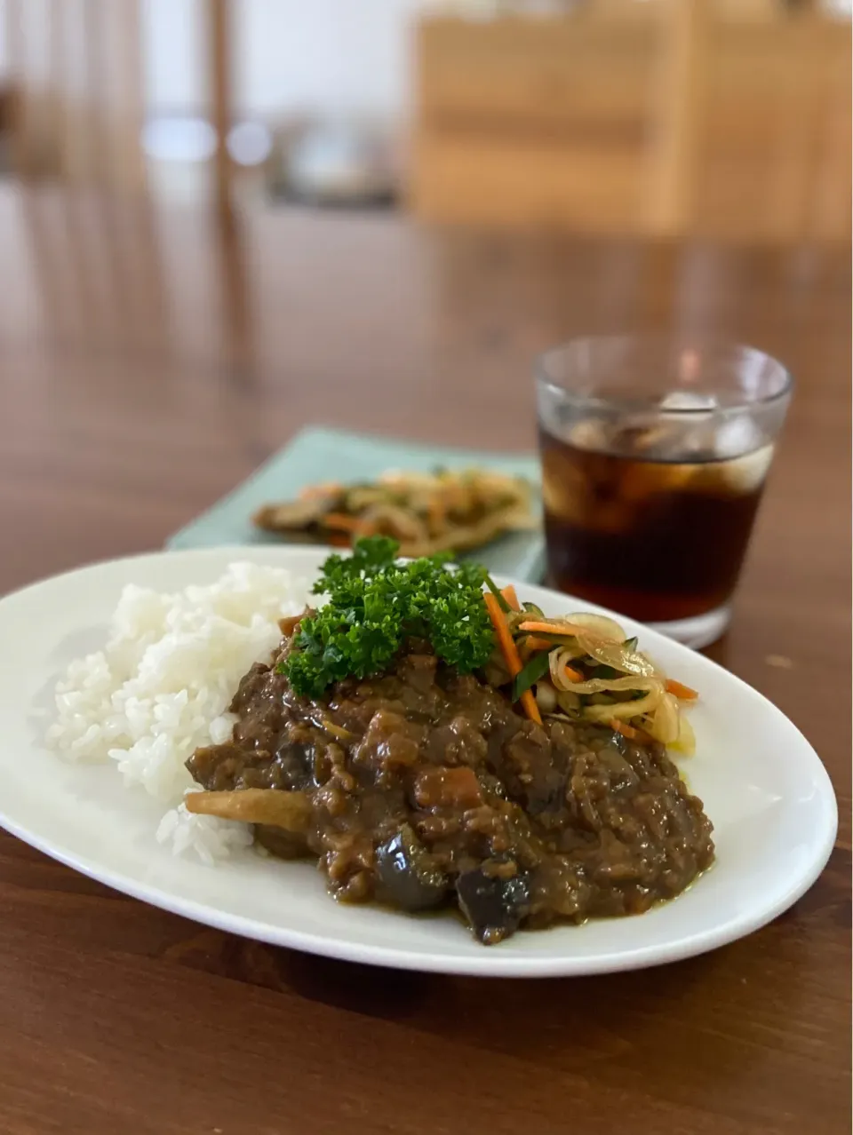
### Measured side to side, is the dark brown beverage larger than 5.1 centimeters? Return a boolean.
True

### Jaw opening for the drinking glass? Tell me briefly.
Approximately 7.4 centimeters.

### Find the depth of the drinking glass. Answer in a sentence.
It's roughly 54.9 centimeters from the lens.

